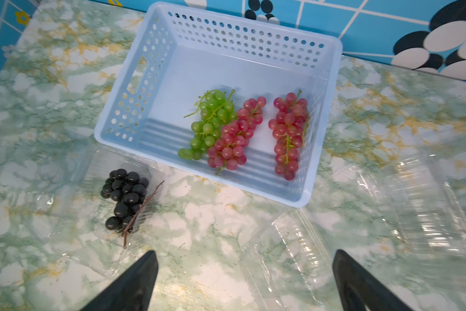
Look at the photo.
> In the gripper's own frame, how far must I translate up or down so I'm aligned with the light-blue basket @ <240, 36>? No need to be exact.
up 0.13 m
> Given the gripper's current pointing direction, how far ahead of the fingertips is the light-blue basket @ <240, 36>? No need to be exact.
0.33 m
